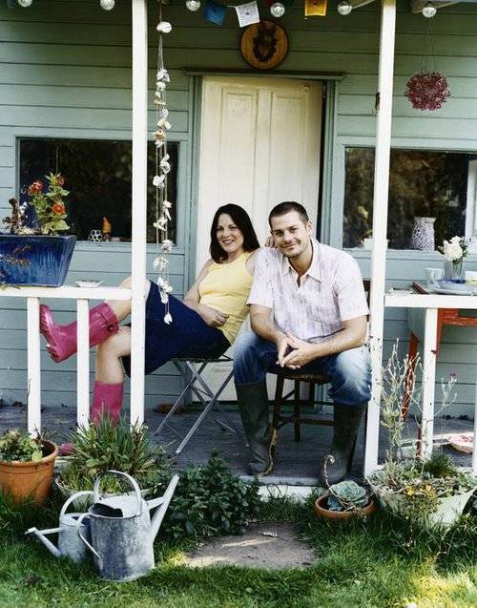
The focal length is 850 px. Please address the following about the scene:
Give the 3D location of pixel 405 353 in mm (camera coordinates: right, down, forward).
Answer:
(1045, 310, 5312)

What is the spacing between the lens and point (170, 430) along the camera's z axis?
4832 mm

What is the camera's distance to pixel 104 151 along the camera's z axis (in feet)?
17.4

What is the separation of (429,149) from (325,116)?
672 millimetres

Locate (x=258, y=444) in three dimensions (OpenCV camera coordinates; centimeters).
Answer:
(9, 67, 408)

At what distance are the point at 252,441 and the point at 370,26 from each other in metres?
2.69

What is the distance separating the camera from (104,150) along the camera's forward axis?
5301 millimetres

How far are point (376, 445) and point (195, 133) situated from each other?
2301mm

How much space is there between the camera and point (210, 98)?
5.26 m

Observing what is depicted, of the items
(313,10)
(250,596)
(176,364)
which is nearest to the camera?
(250,596)

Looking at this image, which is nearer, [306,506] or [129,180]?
[306,506]

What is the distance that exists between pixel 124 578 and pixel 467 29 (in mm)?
3799

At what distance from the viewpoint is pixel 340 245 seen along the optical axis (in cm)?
530

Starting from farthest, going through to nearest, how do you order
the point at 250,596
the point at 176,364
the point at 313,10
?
the point at 176,364, the point at 313,10, the point at 250,596

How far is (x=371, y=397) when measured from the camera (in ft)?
13.0

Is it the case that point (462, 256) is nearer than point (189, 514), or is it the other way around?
point (189, 514)

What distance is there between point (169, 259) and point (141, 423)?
5.08 feet

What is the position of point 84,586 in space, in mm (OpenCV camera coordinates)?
(-584, 1070, 3227)

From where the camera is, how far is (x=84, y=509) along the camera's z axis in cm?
365

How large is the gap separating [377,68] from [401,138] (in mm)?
453

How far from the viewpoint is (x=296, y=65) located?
519cm

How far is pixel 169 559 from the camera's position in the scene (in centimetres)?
343
